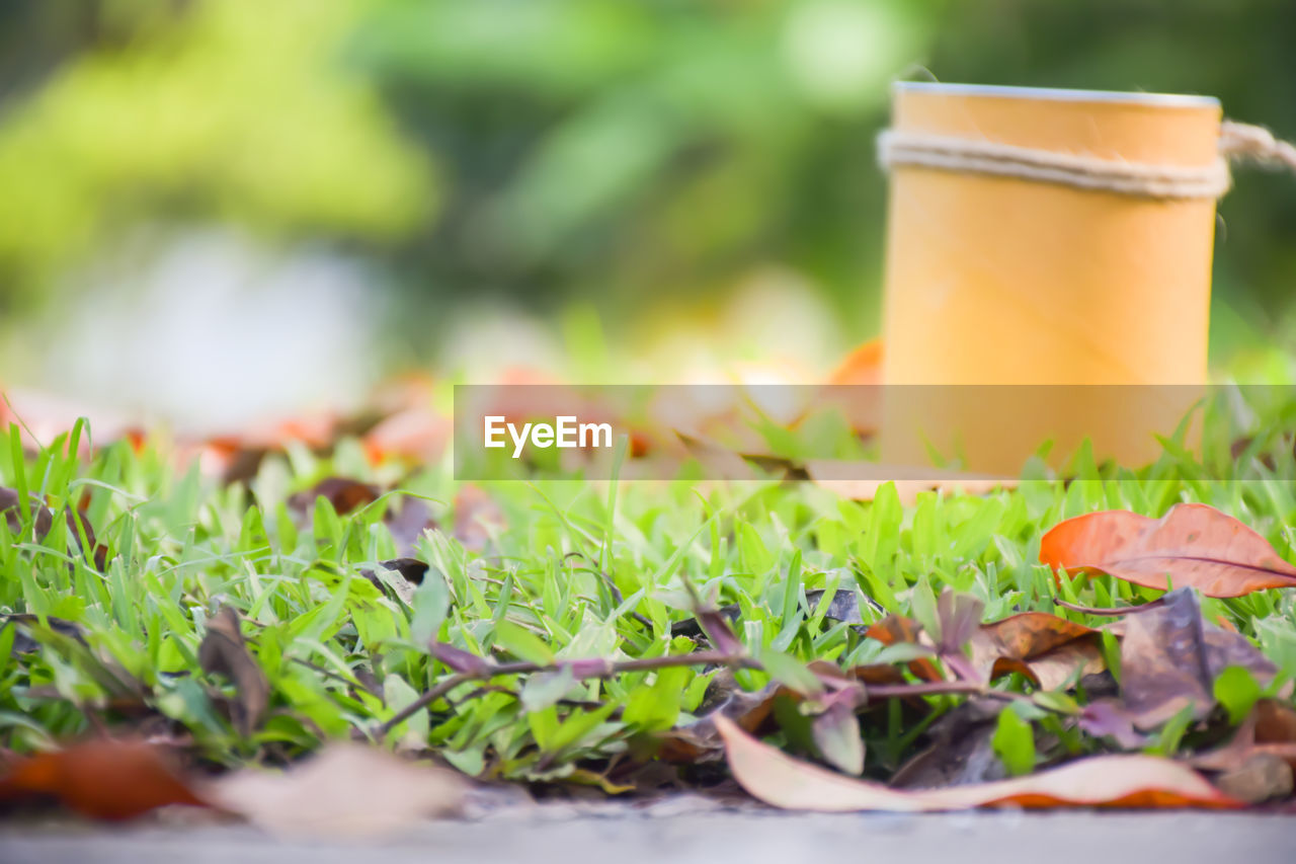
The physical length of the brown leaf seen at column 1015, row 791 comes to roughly 87 millimeters.
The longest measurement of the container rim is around 82 millimeters.
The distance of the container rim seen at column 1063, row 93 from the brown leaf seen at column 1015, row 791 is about 202 millimeters.
